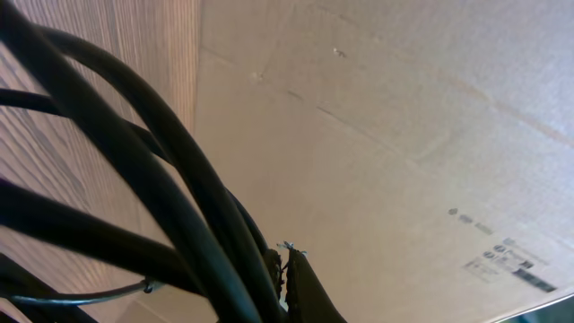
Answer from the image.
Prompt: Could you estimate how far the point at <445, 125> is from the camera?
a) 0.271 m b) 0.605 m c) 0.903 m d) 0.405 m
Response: d

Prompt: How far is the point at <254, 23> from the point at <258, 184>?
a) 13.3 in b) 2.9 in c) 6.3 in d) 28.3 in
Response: a

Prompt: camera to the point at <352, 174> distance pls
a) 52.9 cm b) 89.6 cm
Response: a

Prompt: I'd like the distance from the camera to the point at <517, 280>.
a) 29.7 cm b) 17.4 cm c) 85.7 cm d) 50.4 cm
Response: d

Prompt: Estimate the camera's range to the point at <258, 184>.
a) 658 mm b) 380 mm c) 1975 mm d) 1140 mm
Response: a

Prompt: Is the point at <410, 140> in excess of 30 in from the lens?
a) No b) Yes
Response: a

